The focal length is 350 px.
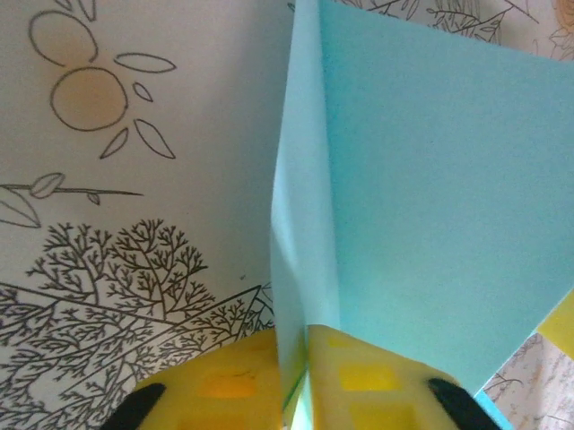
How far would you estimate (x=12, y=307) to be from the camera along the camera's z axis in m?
0.065

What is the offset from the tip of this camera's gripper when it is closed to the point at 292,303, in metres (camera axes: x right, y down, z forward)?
(-0.001, -0.012, -0.006)

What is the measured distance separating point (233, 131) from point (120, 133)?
2.4 cm

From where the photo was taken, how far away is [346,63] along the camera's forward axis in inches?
3.65

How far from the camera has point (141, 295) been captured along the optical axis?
0.257ft

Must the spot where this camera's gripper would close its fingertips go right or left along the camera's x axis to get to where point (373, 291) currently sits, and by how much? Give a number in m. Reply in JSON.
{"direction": "right", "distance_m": 0.025}

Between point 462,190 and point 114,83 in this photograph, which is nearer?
point 114,83

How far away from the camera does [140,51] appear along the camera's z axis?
6.7 centimetres

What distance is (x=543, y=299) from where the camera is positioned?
104 mm

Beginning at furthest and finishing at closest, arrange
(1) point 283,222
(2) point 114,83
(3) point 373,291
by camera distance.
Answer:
(3) point 373,291 > (1) point 283,222 > (2) point 114,83

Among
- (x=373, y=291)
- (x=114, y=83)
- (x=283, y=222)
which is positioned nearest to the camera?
(x=114, y=83)

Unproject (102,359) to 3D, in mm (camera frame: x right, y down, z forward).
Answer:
(-42, 32, 77)

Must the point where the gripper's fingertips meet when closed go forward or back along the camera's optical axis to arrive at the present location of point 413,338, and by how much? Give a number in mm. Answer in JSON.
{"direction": "forward", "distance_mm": 23}

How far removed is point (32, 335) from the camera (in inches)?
2.67

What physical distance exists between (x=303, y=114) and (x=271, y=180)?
19 mm

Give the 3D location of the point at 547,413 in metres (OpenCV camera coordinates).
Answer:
(0.241, 0.185, 0.324)

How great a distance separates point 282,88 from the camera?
8.6 cm

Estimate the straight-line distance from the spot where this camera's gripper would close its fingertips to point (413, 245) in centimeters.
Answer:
4.5

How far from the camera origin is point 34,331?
0.068 m

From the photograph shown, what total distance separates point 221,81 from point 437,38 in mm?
55

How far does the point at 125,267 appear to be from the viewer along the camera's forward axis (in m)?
0.075

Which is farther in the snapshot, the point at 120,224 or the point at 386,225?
the point at 386,225

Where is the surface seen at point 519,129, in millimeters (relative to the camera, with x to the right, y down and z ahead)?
(60, -22, 90)

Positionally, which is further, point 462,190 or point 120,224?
point 462,190

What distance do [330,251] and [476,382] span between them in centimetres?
7.0

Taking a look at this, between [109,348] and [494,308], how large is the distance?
0.356 ft
